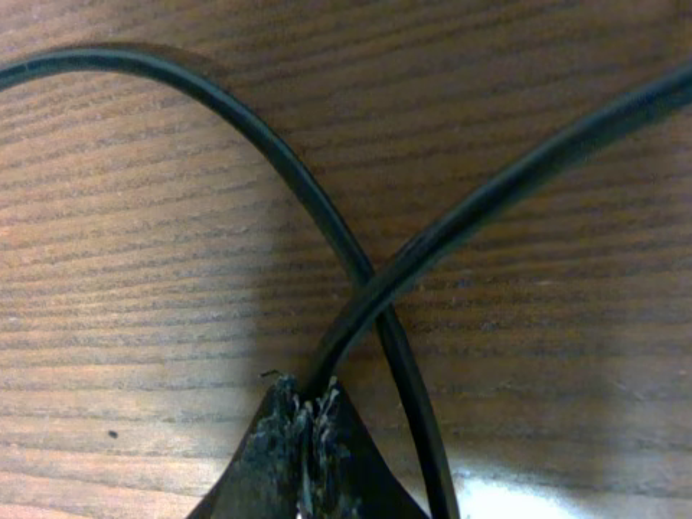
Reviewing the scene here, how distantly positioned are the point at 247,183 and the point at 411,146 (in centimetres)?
3.5

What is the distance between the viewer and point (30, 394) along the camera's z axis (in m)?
0.115

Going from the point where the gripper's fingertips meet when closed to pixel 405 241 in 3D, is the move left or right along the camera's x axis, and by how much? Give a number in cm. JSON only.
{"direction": "right", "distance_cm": 2.1}

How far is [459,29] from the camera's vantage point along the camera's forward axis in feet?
0.287

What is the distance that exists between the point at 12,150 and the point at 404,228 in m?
0.099

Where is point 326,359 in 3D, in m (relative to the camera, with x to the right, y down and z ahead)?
(-0.004, 0.020, 0.096)

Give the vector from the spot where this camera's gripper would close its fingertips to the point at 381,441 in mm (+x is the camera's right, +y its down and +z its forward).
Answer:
(17, 3, 4)

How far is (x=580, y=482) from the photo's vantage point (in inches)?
3.61

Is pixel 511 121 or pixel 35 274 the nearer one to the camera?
pixel 511 121

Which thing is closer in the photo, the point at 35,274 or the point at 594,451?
the point at 594,451

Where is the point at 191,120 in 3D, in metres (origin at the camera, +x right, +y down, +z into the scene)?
(-0.034, -0.030, 0.099)

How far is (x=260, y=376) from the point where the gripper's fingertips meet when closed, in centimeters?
1.5

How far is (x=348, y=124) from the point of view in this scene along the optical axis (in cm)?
9.3

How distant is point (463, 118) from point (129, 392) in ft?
0.318

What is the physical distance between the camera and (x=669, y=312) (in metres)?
0.086

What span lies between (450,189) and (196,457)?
8.3cm

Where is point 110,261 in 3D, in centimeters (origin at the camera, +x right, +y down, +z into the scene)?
(-5.6, 0.1, 10.7)

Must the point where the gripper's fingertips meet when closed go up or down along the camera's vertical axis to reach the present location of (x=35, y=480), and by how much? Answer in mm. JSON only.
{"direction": "down", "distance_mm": 25}

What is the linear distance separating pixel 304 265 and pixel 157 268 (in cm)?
3.5

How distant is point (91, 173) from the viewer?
0.105 meters

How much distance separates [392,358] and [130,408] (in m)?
0.066

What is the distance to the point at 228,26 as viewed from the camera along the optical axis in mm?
95

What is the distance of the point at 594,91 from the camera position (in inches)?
3.33

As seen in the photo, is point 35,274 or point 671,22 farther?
point 35,274

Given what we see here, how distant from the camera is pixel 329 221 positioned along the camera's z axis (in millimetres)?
95
